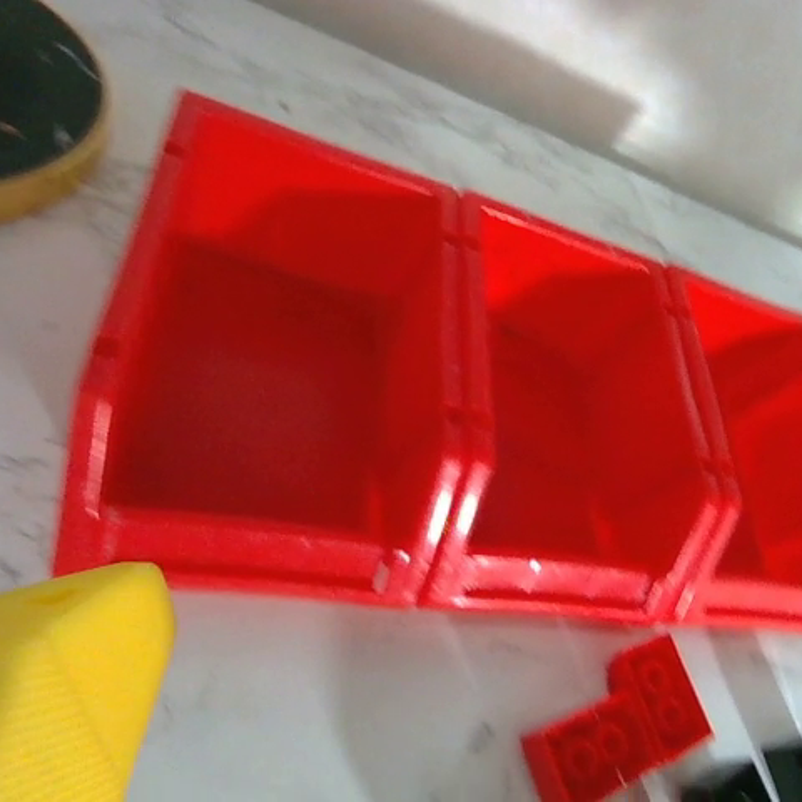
[request] left or right for the translucent red lego at (582,759)
[reply] right
[request] What about the round black-and-gold disc at (32,87), within 20 centimetres of the jaw tips?
[reply] no
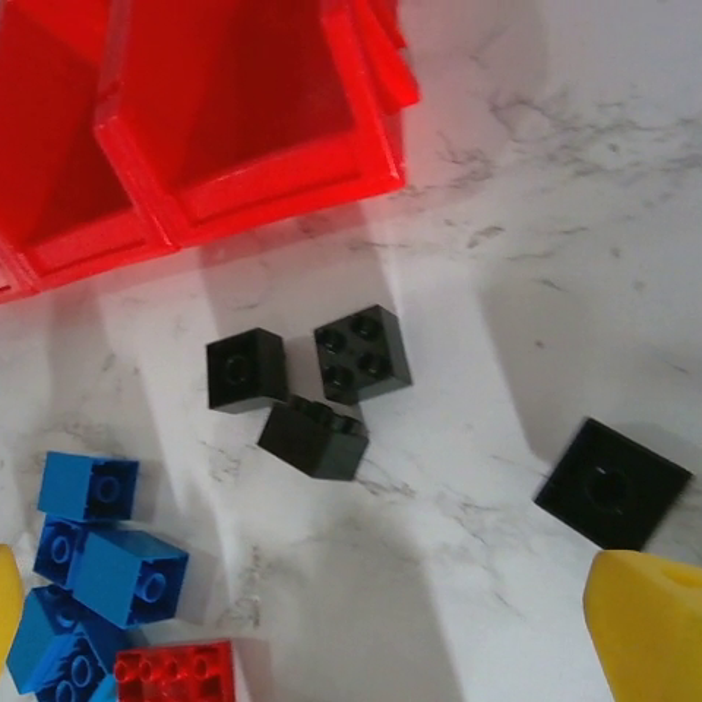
[request] left or right for the red lego at (177,673)
[reply] left
[request] What about the blue brick at (84,489), within 9.9 centimetres of the jaw tips?
[reply] no
